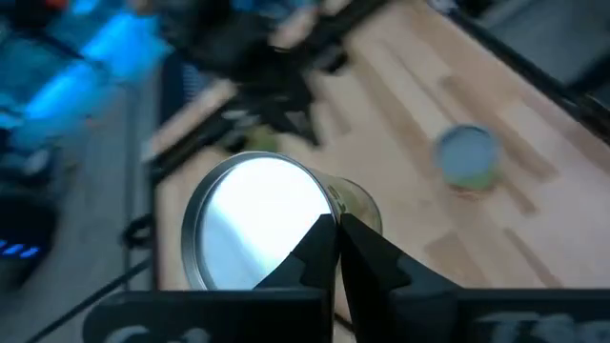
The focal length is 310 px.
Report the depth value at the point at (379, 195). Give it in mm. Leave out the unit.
453
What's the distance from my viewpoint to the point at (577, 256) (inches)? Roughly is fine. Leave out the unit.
12
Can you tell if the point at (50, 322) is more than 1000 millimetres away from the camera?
Yes
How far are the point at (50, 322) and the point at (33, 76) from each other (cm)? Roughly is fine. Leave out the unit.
262
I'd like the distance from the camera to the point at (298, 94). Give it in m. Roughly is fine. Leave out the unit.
0.32
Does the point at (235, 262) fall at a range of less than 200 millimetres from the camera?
Yes
